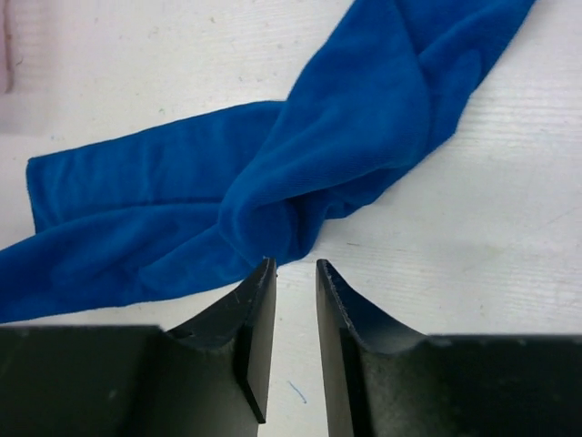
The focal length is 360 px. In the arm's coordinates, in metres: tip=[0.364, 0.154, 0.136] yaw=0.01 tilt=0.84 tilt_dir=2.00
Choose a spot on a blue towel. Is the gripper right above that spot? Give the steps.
Blue towel: at (166, 211)
Where the gripper would land: (367, 229)
Gap right in the image ~ -0.169 m
Gap up in the image ~ 0.009 m
Image right, in the arm's axes = (cos(yaw), sin(yaw)) = (cos(0.01), sin(0.01)) = (1.000, 0.010)
Image up, in the arm's axes = (-sin(yaw), cos(yaw)) = (-0.010, 1.000)
Move = gap right * image right + gap up * image up = -0.169 * (1.000, 0.010) + 0.009 * (-0.010, 1.000) = (-0.169, 0.007) m
New position = tip + move = (0.364, 0.154) + (-0.169, 0.007) = (0.195, 0.161) m
Distance to move = sqrt((-0.169)**2 + 0.007**2) = 0.169 m
Lined up (within 0.02 m)? 0.169 >= 0.02, so no
